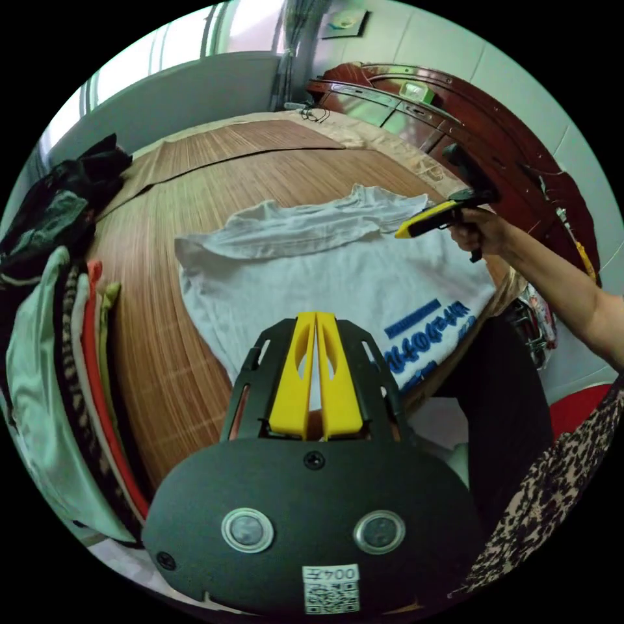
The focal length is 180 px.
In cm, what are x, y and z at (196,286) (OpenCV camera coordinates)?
(-20.6, -5.2, 27.6)

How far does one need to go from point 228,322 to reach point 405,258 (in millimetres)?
395

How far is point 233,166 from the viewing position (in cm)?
47.6

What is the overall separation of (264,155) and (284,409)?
2.750 feet

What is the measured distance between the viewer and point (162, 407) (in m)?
0.207

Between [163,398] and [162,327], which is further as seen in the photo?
[162,327]

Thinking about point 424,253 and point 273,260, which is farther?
point 424,253

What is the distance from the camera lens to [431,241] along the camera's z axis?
17.31 inches

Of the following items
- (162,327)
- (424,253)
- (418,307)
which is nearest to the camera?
(162,327)

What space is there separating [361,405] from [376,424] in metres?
0.010

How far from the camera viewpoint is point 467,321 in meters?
0.321

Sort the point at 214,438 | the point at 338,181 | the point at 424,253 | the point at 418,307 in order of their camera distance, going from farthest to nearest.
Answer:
1. the point at 338,181
2. the point at 424,253
3. the point at 418,307
4. the point at 214,438

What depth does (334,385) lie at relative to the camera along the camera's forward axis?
0.075 metres

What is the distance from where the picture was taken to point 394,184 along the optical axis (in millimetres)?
578

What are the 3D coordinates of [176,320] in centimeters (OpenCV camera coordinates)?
(-24.2, 0.6, 26.5)

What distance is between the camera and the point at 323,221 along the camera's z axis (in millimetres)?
394

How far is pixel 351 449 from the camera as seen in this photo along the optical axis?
4.8cm

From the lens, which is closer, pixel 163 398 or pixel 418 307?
pixel 163 398

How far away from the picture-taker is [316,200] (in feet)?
1.431

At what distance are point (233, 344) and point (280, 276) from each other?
14.5 cm

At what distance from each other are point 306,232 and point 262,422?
1.264ft

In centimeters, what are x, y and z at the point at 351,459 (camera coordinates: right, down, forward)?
(1.1, 4.4, 4.6)

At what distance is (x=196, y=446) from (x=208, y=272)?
285 mm
